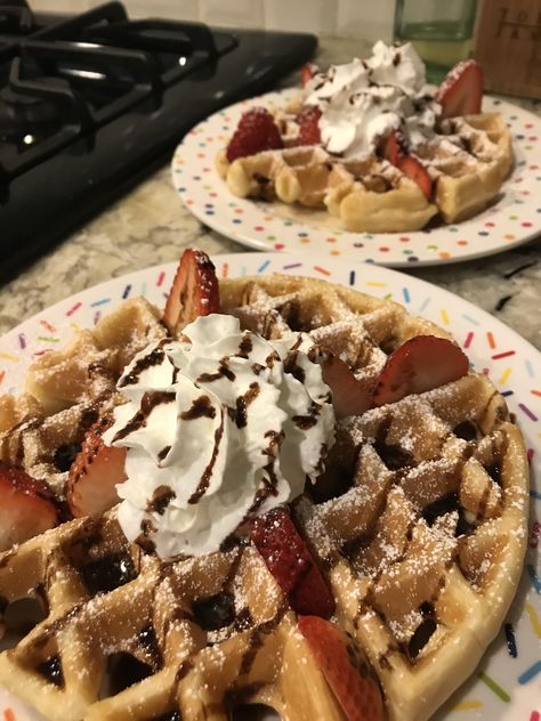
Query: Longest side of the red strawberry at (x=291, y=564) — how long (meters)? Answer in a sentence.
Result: Tip to tip, the red strawberry at (x=291, y=564) measures about 0.038 meters.
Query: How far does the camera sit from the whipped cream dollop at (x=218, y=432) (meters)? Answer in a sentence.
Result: The camera sees the whipped cream dollop at (x=218, y=432) at a depth of 0.362 meters.
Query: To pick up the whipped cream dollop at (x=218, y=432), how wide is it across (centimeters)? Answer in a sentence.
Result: To grasp the whipped cream dollop at (x=218, y=432), the gripper must open about 7.0 centimeters.
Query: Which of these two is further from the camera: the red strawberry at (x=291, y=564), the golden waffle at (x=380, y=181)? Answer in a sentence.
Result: Of the red strawberry at (x=291, y=564) and the golden waffle at (x=380, y=181), the camera is farther from the golden waffle.
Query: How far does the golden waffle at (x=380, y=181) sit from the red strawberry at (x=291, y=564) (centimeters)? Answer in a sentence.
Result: The red strawberry at (x=291, y=564) and the golden waffle at (x=380, y=181) are 28.3 centimeters apart.
